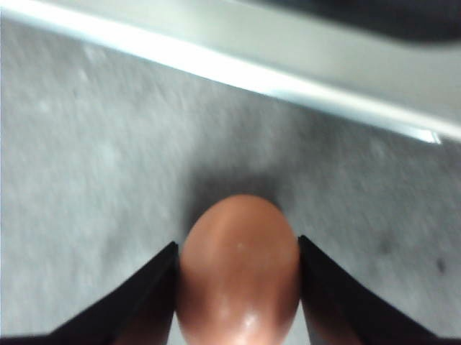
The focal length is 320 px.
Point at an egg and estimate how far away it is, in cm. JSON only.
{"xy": [238, 297], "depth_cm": 9.1}
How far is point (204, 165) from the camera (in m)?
0.137
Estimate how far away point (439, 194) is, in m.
0.133
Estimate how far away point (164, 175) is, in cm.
13.7
